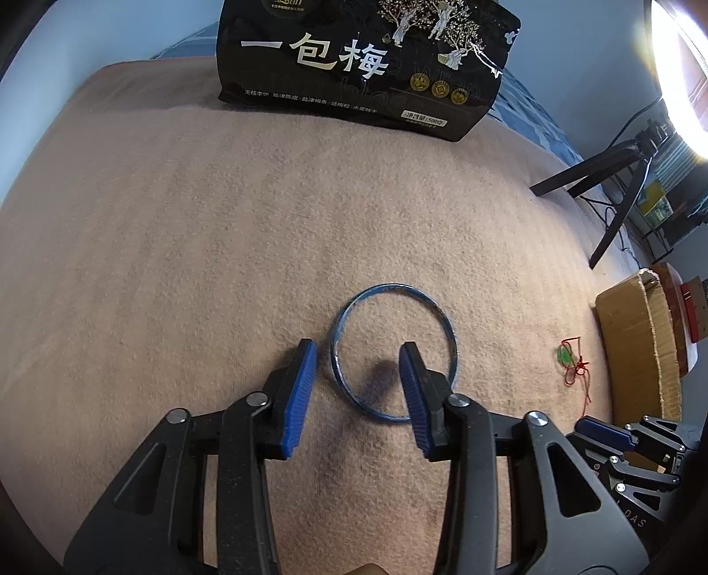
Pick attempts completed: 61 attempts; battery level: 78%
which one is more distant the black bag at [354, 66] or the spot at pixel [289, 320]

That's the black bag at [354, 66].

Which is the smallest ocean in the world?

The Arctic Ocean

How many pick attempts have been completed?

61 attempts

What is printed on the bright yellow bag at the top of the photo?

The bag at the top is black rather than yellow, and it has large white Chinese characters and pale trees printed on it.

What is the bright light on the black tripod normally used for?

It is normally used to light up a scene for photos or video.

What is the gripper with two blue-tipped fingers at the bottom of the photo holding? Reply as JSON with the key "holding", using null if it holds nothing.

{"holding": null}

